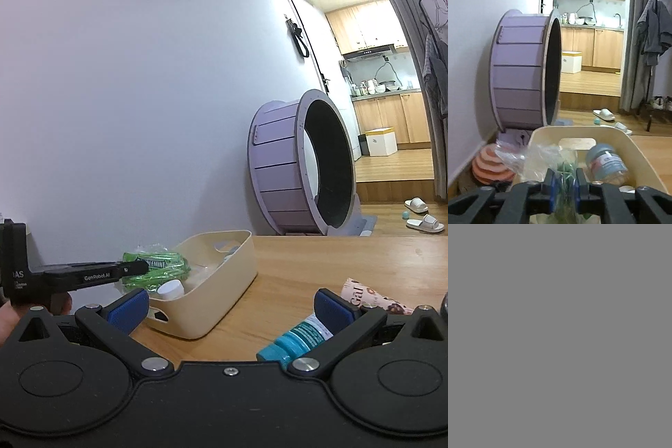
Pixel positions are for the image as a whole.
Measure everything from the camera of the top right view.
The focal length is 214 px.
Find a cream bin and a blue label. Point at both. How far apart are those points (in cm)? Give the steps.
Cream bin: at (642, 157), depth ≈ 24.4 cm
Blue label: at (605, 163), depth ≈ 27.7 cm
Gap in the image plane ≈ 4.2 cm
Depth gap = 27.7 - 24.4 = 3.3 cm
Distance = √(gap in the image plane² + depth gap²) = √(4.2² + 3.3²) = 5.3 cm
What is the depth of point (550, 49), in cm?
160.1
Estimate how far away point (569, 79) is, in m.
2.75
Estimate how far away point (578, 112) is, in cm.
211.3
